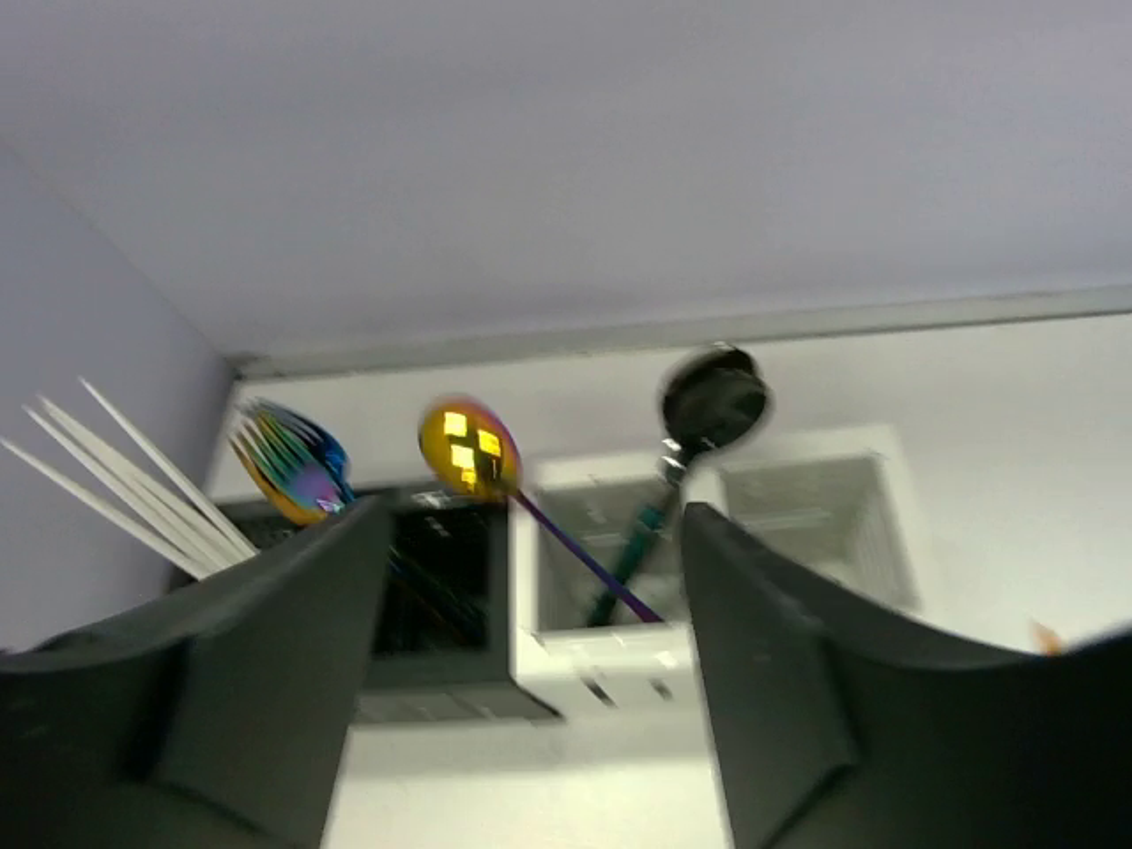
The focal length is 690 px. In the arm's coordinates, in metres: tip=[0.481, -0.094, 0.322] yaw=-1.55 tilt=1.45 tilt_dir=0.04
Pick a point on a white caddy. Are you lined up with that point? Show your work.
White caddy: at (602, 664)
Going straight down, the gripper lands at: (641, 740)
Error right in the picture ≈ -0.007 m
Error up in the picture ≈ 0.012 m
Picture right, in the arm's axes = (cos(yaw), sin(yaw)) = (cos(-1.55), sin(-1.55)) = (0.021, -1.000)
Picture up, in the arm's axes = (-sin(yaw), cos(yaw)) = (1.000, 0.021)
Move = error right · picture right + error up · picture up = -0.007 · (0.021, -1.000) + 0.012 · (1.000, 0.021) = (0.012, 0.007) m
Target = tip + move = (0.481, -0.094) + (0.012, 0.007) = (0.493, -0.087) m
Distance to move = √(0.012² + 0.007²) = 0.014 m
Lined up (within 0.02 m)? 0.014 < 0.02, so yes
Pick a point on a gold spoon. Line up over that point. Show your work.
Gold spoon: at (467, 446)
Going straight down, the gripper lands at: (641, 740)
Error right in the picture ≈ -0.055 m
Error up in the picture ≈ 0.090 m
Picture right, in the arm's axes = (cos(yaw), sin(yaw)) = (cos(-1.55), sin(-1.55)) = (0.021, -1.000)
Picture up, in the arm's axes = (-sin(yaw), cos(yaw)) = (1.000, 0.021)
Move = error right · picture right + error up · picture up = -0.055 · (0.021, -1.000) + 0.090 · (1.000, 0.021) = (0.089, 0.057) m
Target = tip + move = (0.481, -0.094) + (0.089, 0.057) = (0.570, -0.037) m
Distance to move = √(0.089² + 0.057²) = 0.106 m
Already lined up (within 0.02 m)? 0.106 ≥ 0.02, so no
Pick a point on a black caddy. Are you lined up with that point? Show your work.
Black caddy: at (434, 669)
Going straight down, the gripper lands at: (641, 740)
Error right in the picture ≈ -0.084 m
Error up in the picture ≈ 0.013 m
Picture right, in the arm's axes = (cos(yaw), sin(yaw)) = (cos(-1.55), sin(-1.55)) = (0.021, -1.000)
Picture up, in the arm's axes = (-sin(yaw), cos(yaw)) = (1.000, 0.021)
Move = error right · picture right + error up · picture up = -0.084 · (0.021, -1.000) + 0.013 · (1.000, 0.021) = (0.011, 0.084) m
Target = tip + move = (0.481, -0.094) + (0.011, 0.084) = (0.492, -0.010) m
Distance to move = √(0.011² + 0.084²) = 0.085 m
Lined up (within 0.02 m)? 0.085 ≥ 0.02, so no
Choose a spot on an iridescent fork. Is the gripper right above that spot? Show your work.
Iridescent fork: at (292, 464)
Going straight down, the gripper lands at: (641, 740)
Error right in the picture ≈ -0.150 m
Error up in the picture ≈ 0.101 m
Picture right, in the arm's axes = (cos(yaw), sin(yaw)) = (cos(-1.55), sin(-1.55)) = (0.021, -1.000)
Picture up, in the arm's axes = (-sin(yaw), cos(yaw)) = (1.000, 0.021)
Move = error right · picture right + error up · picture up = -0.150 · (0.021, -1.000) + 0.101 · (1.000, 0.021) = (0.098, 0.152) m
Target = tip + move = (0.481, -0.094) + (0.098, 0.152) = (0.579, 0.058) m
Distance to move = √(0.098² + 0.152²) = 0.181 m
Lined up (within 0.02 m)? 0.181 ≥ 0.02, so no
